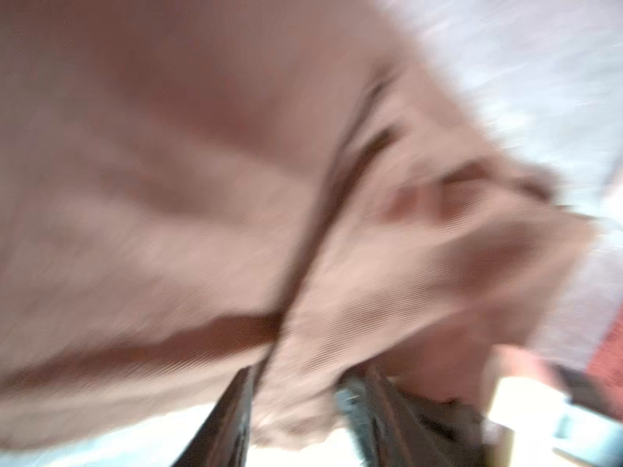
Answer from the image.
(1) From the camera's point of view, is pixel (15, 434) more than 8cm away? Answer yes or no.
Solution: yes
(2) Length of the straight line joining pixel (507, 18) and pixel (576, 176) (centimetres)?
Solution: approx. 19.4cm
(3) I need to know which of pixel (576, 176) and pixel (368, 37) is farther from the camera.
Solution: pixel (576, 176)
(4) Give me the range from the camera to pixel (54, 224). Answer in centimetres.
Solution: approx. 11.5cm
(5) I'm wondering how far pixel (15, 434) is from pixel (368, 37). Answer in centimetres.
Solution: approx. 27.1cm
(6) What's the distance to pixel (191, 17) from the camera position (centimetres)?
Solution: approx. 11.3cm
